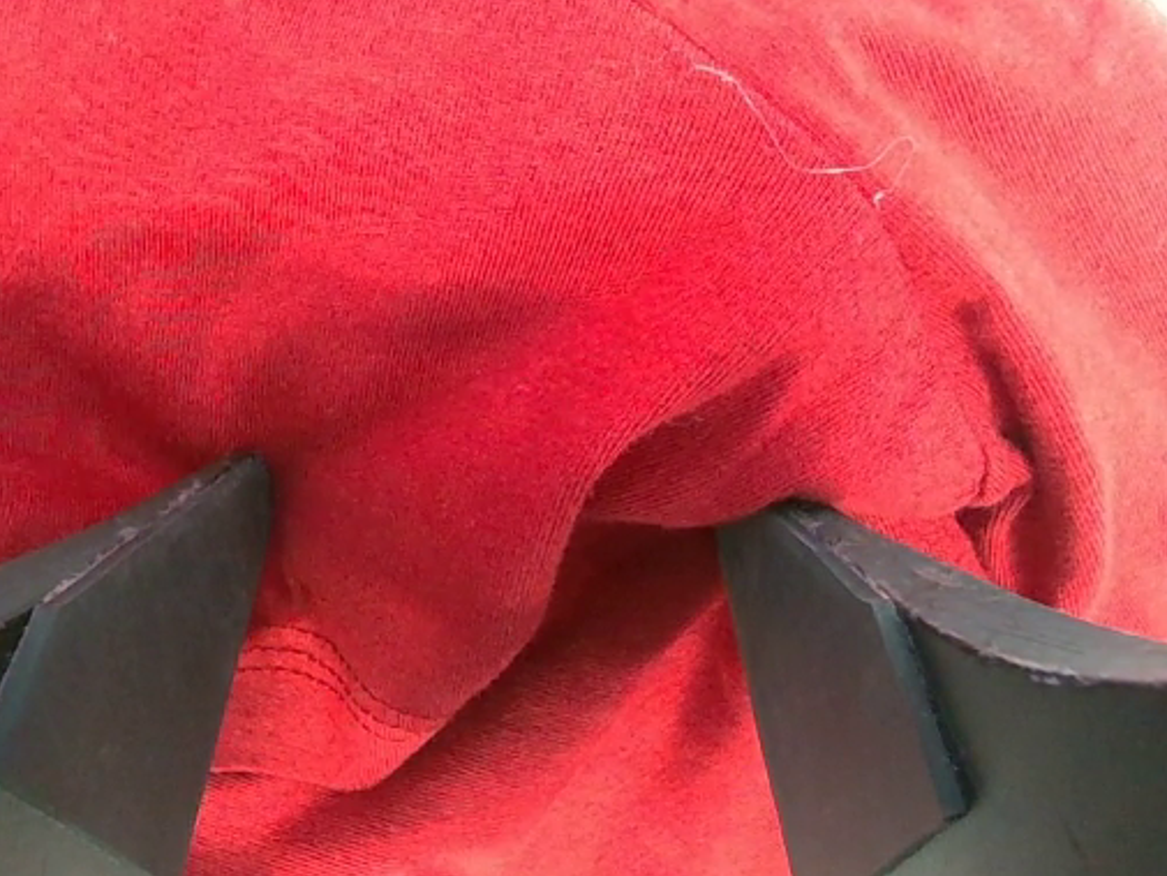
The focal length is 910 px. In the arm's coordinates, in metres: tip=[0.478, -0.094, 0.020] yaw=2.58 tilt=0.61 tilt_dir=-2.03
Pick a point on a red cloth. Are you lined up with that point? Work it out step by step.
Red cloth: at (375, 144)
Where the gripper would land if it went straight down: (481, 469)
Gap right in the picture ≈ -0.011 m
Gap up in the picture ≈ 0.053 m
Picture right, in the arm's axes = (cos(yaw), sin(yaw)) = (cos(2.58), sin(2.58)) = (-0.846, 0.533)
Picture up, in the arm's axes = (-sin(yaw), cos(yaw)) = (-0.533, -0.846)
Move = gap right × picture right + gap up × picture up = -0.011 × (-0.846, 0.533) + 0.053 × (-0.533, -0.846) = (-0.019, -0.051) m
Target = tip + move = (0.478, -0.094) + (-0.019, -0.051) = (0.459, -0.145) m
Distance to move = √((-0.019)² + (-0.051)²) = 0.054 m
Lined up (within 0.02 m)? 0.054 ≥ 0.02, so no
